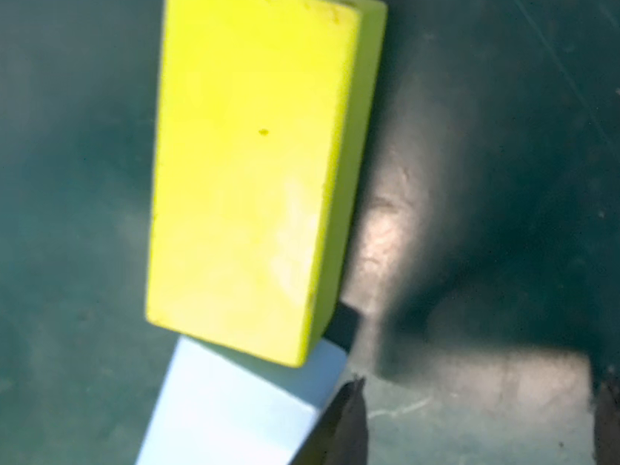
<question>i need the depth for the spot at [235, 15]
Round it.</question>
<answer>Approximately 3 in.</answer>
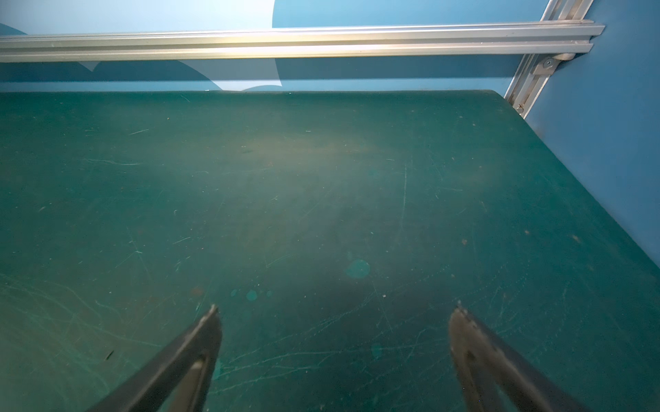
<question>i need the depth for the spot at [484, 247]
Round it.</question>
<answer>Approximately 8 in.</answer>
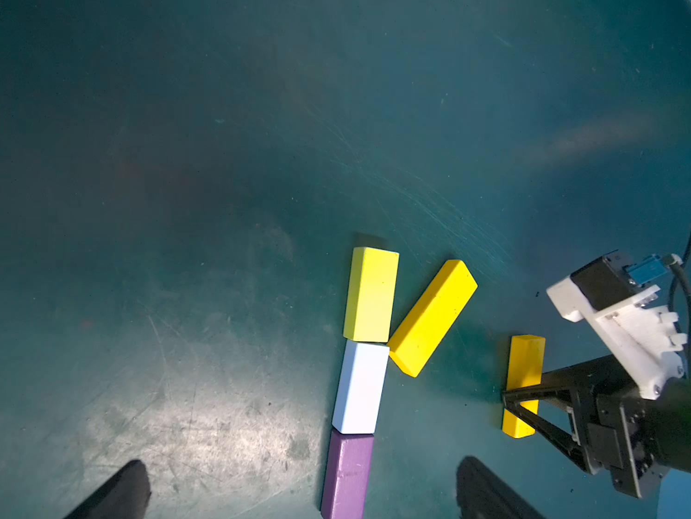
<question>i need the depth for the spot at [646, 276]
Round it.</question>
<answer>Approximately 9 in.</answer>
